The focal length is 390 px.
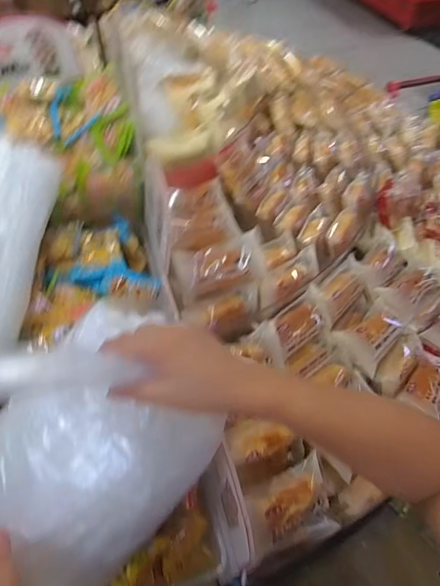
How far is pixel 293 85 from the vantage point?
3.379ft

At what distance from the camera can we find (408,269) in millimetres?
813

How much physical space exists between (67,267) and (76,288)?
0.136ft

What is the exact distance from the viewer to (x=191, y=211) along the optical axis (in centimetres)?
75.7

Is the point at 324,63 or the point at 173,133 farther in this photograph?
the point at 324,63

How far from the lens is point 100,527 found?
1.327ft

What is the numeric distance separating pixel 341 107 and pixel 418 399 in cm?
88.3

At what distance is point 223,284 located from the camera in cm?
63.0

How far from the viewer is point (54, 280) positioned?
640mm

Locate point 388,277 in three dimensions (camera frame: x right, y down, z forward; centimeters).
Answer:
(33.8, -3.2, 78.5)

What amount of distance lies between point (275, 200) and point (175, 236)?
0.264m

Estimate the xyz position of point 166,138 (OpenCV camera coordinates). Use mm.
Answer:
(-97, -281, 707)

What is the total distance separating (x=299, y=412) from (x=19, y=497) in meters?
0.320

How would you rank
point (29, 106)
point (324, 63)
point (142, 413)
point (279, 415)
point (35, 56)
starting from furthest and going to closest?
point (324, 63) > point (35, 56) > point (29, 106) > point (142, 413) > point (279, 415)

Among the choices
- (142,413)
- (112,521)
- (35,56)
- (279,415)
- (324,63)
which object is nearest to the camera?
(279,415)

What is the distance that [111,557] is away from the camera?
430 mm

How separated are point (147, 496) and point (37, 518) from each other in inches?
4.62

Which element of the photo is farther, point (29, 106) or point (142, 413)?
point (29, 106)

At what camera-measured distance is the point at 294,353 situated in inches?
25.33

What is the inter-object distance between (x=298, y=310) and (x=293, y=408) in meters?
0.351

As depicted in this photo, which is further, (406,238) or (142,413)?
(406,238)

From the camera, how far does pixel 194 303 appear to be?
2.088 ft

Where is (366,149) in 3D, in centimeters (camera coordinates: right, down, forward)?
(37.0, -36.3, 98.6)
